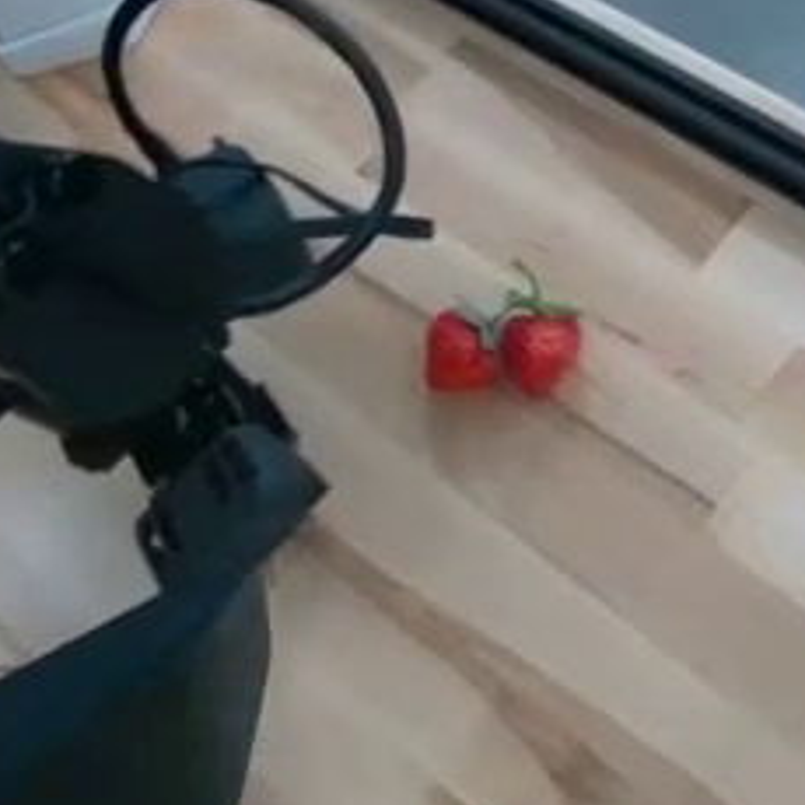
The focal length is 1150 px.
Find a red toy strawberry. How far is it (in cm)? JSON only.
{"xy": [544, 334], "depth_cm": 45.2}
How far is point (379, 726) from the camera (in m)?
0.431
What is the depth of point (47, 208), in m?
0.262
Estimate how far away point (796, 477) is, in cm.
44.1
